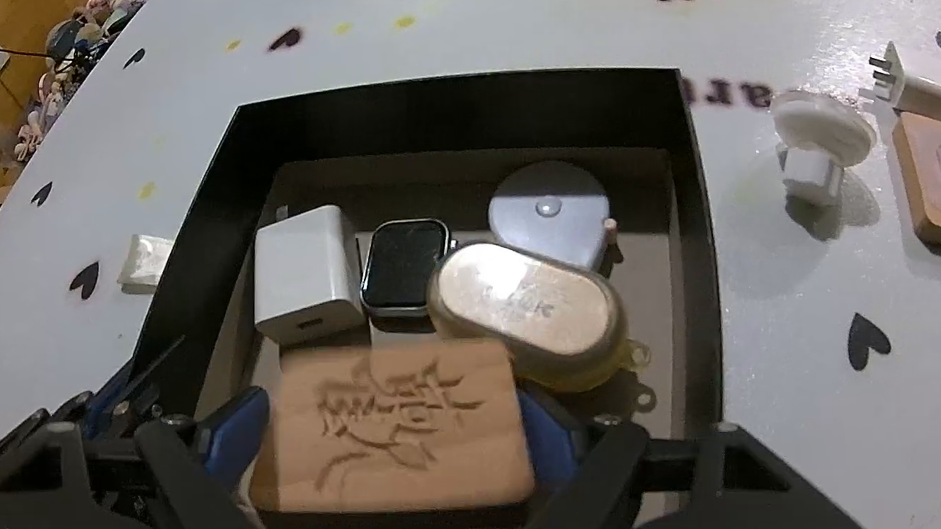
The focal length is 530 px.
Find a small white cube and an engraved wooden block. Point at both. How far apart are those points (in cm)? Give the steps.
Small white cube: pixel (308, 270), depth ≈ 22.0 cm
Engraved wooden block: pixel (418, 427), depth ≈ 11.9 cm
Offset across the image ≈ 5.5 cm
Depth offset = 22.0 − 11.9 = 10.1 cm
Straight-line distance = √(offset across the image² + depth offset²) = √(5.5² + 10.1²) = 11.5 cm
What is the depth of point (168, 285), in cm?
19.4
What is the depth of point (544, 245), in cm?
20.2
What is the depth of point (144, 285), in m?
0.291
